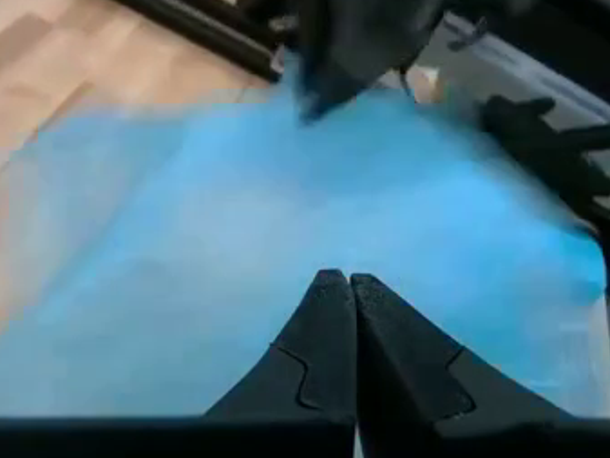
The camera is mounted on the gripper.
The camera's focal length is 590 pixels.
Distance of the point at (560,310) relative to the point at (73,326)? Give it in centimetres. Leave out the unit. 46.3
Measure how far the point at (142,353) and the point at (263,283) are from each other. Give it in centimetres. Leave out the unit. 11.4
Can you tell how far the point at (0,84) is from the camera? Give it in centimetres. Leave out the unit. 48.9
